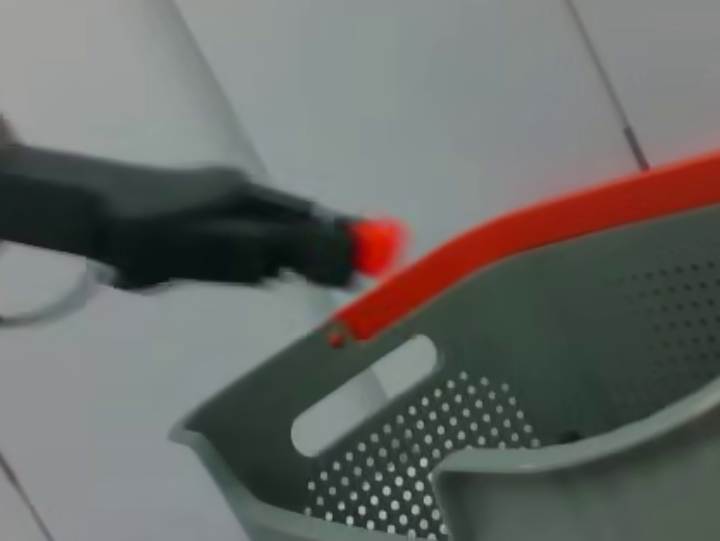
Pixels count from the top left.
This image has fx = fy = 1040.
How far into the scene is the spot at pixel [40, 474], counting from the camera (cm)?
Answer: 80.8 centimetres
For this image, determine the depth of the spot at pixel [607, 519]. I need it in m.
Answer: 0.273 metres
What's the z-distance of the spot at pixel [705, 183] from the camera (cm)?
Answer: 52.2 centimetres
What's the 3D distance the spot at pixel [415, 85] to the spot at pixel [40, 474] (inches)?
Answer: 16.6 inches
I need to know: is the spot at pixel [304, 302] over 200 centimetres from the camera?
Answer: no
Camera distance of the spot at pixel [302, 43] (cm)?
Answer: 74.4 centimetres
